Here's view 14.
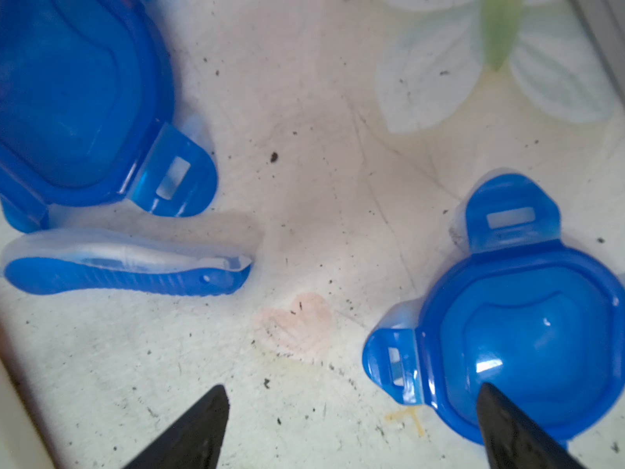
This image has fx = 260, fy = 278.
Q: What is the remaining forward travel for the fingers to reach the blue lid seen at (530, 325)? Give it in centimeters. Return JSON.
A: {"estimate_cm": 1.9}
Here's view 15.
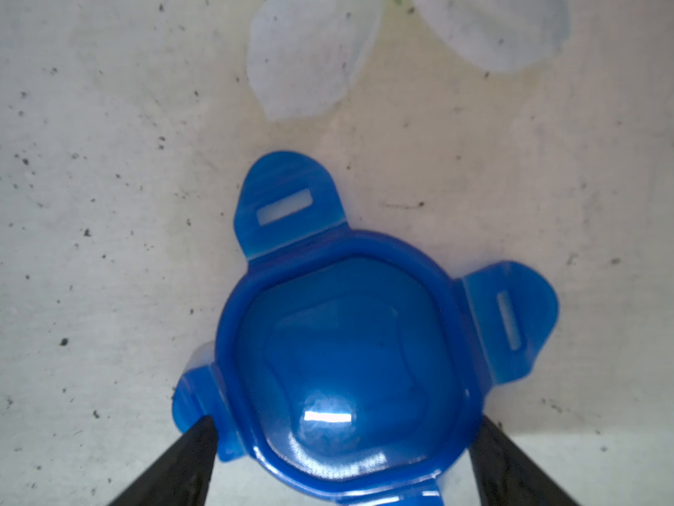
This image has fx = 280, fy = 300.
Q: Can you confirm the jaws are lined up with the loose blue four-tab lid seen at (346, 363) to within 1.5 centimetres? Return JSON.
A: {"estimate": false}
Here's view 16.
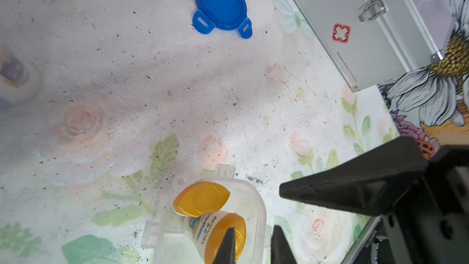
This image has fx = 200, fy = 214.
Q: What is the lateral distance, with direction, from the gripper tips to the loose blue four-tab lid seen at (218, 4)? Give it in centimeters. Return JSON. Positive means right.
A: {"right_cm": -6.0}
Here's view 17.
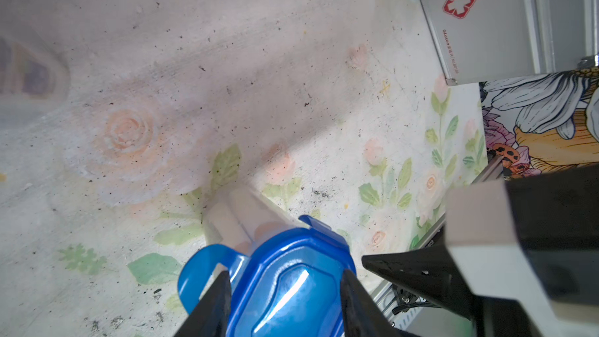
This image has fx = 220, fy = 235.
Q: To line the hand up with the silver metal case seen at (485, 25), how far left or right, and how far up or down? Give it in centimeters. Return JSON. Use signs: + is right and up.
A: {"right_cm": 27.3, "up_cm": 10.4}
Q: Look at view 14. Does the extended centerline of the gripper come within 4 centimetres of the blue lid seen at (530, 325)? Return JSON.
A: {"estimate": false}
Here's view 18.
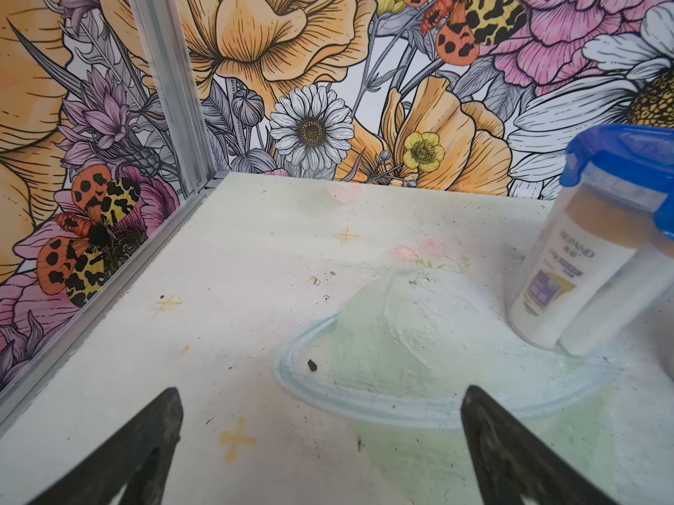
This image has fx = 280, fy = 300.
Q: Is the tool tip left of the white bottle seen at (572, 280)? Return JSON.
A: {"estimate": true}
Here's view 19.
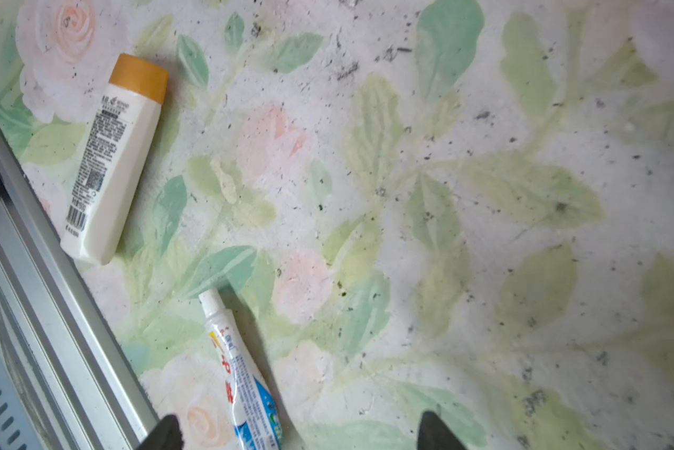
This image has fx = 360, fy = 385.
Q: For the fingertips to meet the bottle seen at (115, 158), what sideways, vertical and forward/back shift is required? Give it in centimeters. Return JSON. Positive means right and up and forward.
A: {"right_cm": -10.8, "up_cm": 2.8, "forward_cm": 13.9}
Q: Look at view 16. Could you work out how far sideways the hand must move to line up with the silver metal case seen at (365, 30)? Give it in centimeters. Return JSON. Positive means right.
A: {"right_cm": 20.3}
